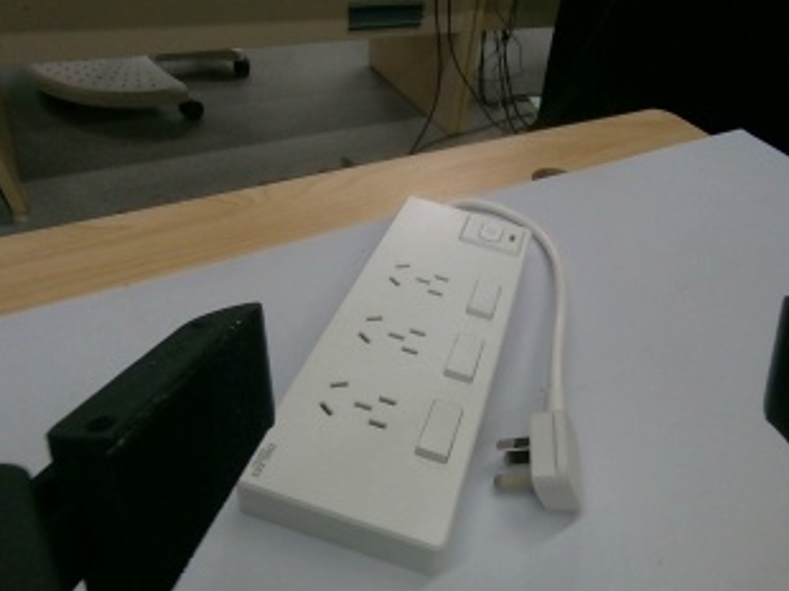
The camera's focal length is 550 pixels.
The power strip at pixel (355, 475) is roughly 8 cm across.
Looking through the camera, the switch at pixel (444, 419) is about 24 cm away.
